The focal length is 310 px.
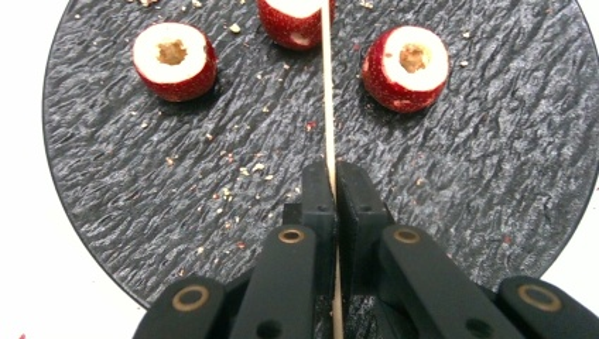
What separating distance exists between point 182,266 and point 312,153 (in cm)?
6.2

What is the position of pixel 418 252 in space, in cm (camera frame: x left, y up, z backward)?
(-2.5, -1.7, -6.4)

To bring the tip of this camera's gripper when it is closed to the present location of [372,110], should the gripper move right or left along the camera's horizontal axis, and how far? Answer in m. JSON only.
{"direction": "right", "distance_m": 0.020}

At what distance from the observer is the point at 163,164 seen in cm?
11.6

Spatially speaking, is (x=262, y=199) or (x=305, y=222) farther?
(x=262, y=199)

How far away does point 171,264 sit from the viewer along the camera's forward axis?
10.2cm

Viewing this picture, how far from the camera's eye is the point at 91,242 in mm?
101

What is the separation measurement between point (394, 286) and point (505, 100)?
0.322 ft

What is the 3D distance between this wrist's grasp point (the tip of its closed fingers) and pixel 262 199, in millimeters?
24

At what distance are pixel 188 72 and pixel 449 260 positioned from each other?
0.101 metres

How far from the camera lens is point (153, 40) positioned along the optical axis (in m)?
0.112

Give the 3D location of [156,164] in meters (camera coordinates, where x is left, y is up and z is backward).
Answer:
(0.054, 0.002, -0.115)

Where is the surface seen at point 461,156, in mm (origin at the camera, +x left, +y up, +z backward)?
(-62, 5, -117)

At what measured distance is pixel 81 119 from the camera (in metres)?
0.115

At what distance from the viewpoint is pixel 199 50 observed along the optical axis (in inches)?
4.44

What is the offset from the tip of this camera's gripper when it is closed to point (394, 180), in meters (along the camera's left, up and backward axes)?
(-0.027, 0.004, -0.004)

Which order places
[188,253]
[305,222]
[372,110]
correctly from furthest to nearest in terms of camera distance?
[372,110], [188,253], [305,222]

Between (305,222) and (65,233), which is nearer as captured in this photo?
(305,222)

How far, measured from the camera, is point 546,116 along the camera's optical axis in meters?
0.114

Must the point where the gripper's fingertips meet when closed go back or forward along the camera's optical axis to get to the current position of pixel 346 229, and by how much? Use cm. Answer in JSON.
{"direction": "back", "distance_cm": 3.2}

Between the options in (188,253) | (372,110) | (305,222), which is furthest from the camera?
(372,110)

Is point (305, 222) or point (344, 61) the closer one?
point (305, 222)

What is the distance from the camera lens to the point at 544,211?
0.104 m

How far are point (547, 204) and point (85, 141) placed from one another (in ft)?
0.544

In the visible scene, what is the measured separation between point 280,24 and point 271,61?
0.018m

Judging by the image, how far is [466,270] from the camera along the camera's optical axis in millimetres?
101
